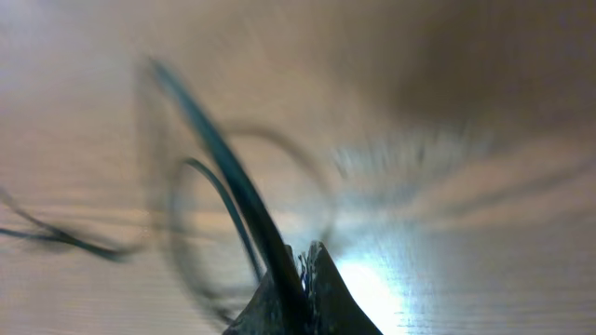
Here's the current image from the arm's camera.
Give an estimate of the distance between pixel (345,227) and pixel (144,40).
1. 8.0 in 2. 16.2 in 3. 1.9 in 4. 3.9 in
1
Is it pixel (70,273) or pixel (144,40) that's closer to the camera?
1. pixel (70,273) 2. pixel (144,40)
2
is pixel (439,26) behind pixel (345,227) depth-wise
1. No 2. Yes
1
Pixel (453,166) and pixel (105,45): which one is nearer to the camera?
1. pixel (105,45) 2. pixel (453,166)
2
Estimate how far pixel (101,154) lies from pixel (105,45) in the physical scene.
1. 0.9 in 2. 3.5 in 3. 1.7 in 4. 0.4 in
2
For this image, determine the depth of pixel (101,154).
1. 6.7 in 2. 10.0 in 3. 4.4 in 4. 2.9 in
2
